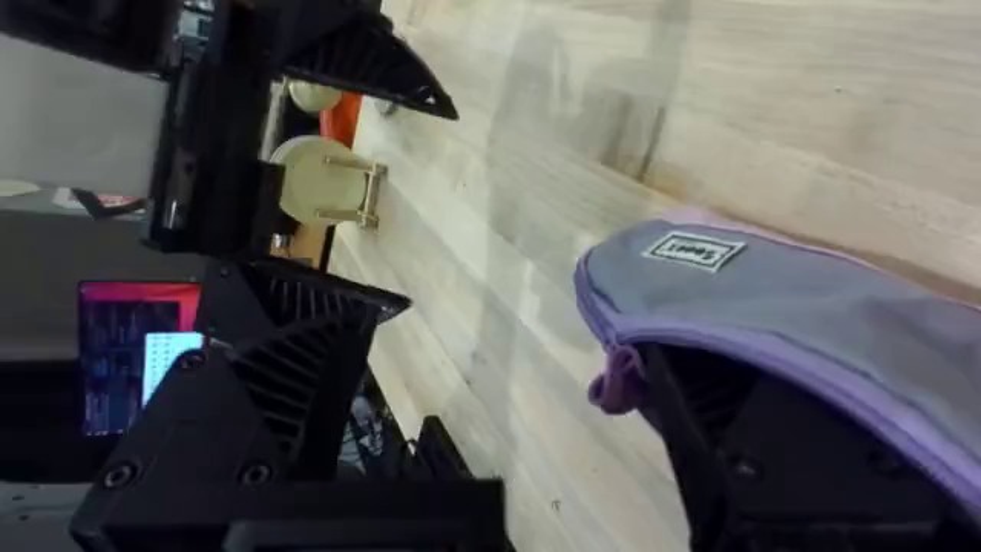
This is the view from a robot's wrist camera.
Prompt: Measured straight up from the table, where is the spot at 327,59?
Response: 186 mm

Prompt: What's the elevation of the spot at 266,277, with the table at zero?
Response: 200 mm

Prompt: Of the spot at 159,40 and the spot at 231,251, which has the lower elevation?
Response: the spot at 231,251

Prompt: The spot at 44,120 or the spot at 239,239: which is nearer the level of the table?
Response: the spot at 239,239

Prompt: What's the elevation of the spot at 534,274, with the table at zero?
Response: 0 mm

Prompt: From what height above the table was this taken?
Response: 251 mm

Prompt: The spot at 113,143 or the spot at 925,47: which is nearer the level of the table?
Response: the spot at 925,47

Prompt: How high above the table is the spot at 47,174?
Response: 289 mm

